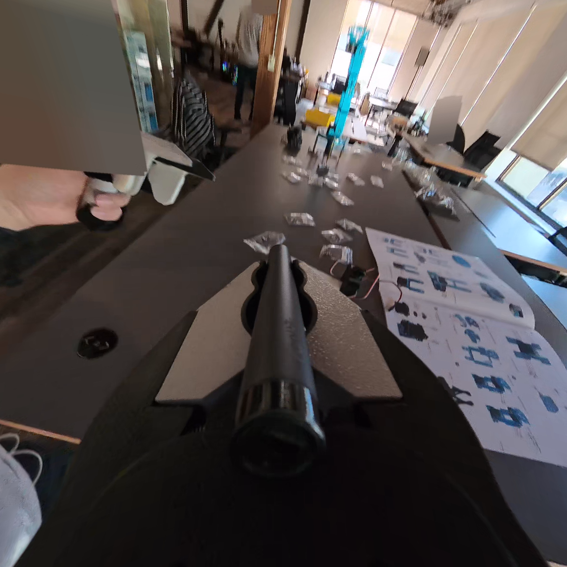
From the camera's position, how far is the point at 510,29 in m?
4.558

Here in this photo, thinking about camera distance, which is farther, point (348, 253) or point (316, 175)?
point (316, 175)

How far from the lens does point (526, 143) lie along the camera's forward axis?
3.897 metres

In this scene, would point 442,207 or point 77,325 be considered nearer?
point 77,325

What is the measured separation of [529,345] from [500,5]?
8.202m

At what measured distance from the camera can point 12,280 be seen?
1.408m

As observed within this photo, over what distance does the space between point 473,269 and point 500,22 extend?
7.849 m

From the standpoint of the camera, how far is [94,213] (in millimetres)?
263

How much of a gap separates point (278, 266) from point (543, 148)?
5.650m

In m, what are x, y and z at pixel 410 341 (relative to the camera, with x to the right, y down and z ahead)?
(0.178, 0.082, 0.335)

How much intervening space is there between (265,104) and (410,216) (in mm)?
3792

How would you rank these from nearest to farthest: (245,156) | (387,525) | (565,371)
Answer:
(387,525) < (565,371) < (245,156)

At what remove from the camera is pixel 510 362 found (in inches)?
13.67

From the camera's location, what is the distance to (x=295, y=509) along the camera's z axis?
0.042 m

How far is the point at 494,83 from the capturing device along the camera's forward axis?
4.733 metres

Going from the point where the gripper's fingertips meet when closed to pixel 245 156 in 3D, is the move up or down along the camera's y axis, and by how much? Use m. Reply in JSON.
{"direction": "up", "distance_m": 0.358}

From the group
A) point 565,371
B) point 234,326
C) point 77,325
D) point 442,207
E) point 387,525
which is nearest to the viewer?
point 387,525

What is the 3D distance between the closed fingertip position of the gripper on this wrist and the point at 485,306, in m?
0.443

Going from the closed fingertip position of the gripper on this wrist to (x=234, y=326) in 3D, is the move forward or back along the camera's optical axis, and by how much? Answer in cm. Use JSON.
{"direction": "back", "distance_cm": 6.6}

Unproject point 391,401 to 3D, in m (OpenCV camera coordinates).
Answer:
(0.029, 0.031, 0.063)

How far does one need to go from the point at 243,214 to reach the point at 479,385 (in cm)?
46.1

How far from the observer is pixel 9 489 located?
213 mm

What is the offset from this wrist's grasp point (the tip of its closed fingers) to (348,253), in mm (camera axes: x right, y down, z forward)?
(122, -43, 289)

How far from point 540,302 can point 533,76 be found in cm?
610.8

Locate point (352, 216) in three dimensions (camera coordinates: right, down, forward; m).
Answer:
(0.165, -0.160, 0.571)

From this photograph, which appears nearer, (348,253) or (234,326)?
(234,326)

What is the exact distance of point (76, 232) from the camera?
178.8 centimetres
